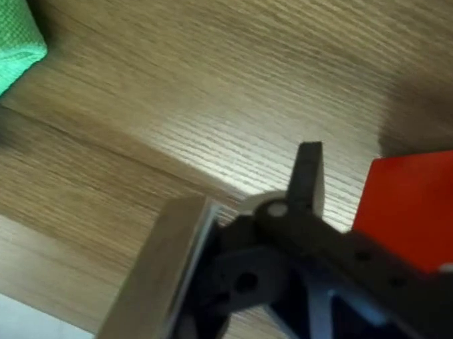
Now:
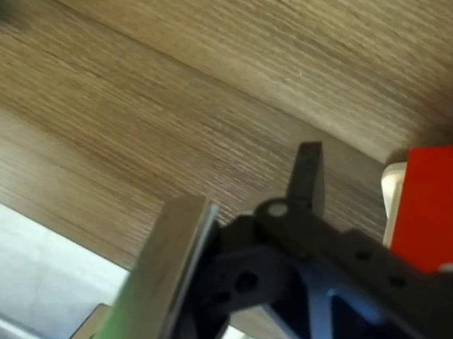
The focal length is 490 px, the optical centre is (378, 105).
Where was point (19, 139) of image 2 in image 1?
[29, 244]
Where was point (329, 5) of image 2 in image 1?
[302, 124]
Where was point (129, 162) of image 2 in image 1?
[132, 260]
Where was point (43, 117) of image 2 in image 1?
[49, 225]
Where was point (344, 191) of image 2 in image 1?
hidden
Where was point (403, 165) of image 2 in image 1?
hidden
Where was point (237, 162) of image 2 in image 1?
hidden
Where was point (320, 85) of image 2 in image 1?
hidden
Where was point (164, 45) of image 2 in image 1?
[156, 161]
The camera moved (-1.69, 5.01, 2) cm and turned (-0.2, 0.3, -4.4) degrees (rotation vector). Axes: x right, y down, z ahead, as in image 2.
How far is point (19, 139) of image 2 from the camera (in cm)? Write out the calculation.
In image 1: (29, 244)
Lens distortion: small
Corrected for the turn = (29, 244) rotated by (0.2, -0.3, 4.4) degrees = (16, 215)
Disparity in y = 215 - 139 = 76 px
Pixels from centre = 215 - 105 = 110 px
Depth = (focal length × move down - pixels from centre × move ahead) / disparity = (490 × 5.01 - 110 × 2) / 76 = (2454.9 - 220) / 76 = 2234.9 / 76 = 29.4 cm
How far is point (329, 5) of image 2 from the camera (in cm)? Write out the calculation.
In image 1: (302, 124)
Lens distortion: small
Corrected for the turn = (302, 124) rotated by (0.2, -0.3, 4.4) degrees = (298, 116)
Disparity in y = 116 - 5 = 111 px
Pixels from centre = 116 - 105 = 11 px
Depth = (focal length × move down - pixels from centre × move ahead) / disparity = (490 × 5.01 - 11 × 2) / 111 = (2454.9 - 22) / 111 = 2432.9 / 111 = 21.9 cm
